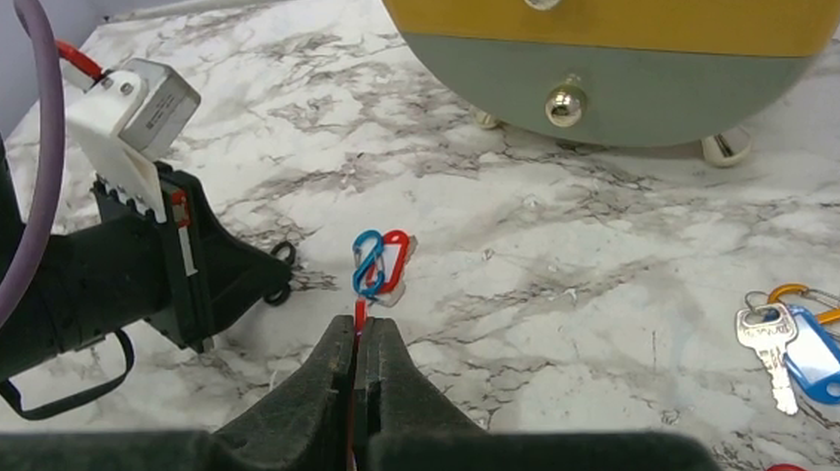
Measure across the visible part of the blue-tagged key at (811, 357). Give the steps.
Actual size ≈ 2.4 cm
Endpoints: (790, 374), (835, 340)
Apparent size = √((835 - 790)² + (374 - 340)²) = 56 px
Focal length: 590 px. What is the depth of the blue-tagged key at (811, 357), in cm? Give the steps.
Depth = focal length · actual size / apparent size = 590 · 2.4 / 56 = 25.3 cm
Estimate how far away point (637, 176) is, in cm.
35.3
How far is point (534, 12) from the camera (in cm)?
29.1
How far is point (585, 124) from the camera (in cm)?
34.1
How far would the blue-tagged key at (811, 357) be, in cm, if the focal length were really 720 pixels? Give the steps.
Depth = focal length · actual size / apparent size = 720 · 2.4 / 56 = 30.9 cm
